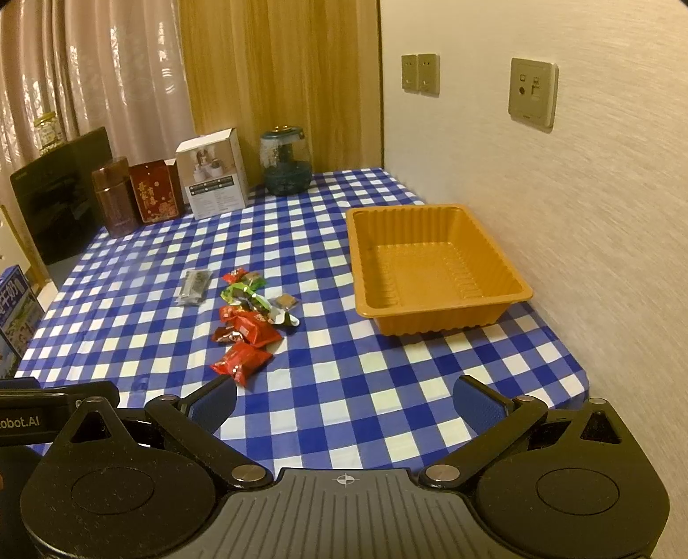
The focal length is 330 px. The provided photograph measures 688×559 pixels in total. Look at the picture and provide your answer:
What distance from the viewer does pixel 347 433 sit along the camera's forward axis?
0.988ft

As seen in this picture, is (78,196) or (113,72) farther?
(113,72)

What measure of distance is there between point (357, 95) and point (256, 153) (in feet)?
1.030

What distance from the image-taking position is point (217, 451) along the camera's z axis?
0.200 feet

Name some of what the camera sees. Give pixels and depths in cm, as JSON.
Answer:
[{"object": "empty orange tray", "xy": [435, 267], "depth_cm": 52.1}]

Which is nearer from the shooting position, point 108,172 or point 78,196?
point 108,172

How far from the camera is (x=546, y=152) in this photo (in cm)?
34.1

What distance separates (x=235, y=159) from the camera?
0.706 m

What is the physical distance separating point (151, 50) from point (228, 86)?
1024mm

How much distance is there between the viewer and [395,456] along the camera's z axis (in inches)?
10.89

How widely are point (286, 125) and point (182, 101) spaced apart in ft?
3.150

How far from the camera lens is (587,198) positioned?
0.964ft

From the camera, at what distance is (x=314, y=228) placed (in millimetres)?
657

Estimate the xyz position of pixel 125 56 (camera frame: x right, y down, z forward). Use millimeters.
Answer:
(-1077, -1131, 1095)

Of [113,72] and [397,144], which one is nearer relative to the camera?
[397,144]

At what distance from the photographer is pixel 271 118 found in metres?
0.784

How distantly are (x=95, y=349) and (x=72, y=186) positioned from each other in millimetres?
791

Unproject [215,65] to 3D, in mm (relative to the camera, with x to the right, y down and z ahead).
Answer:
(-320, -541, 659)
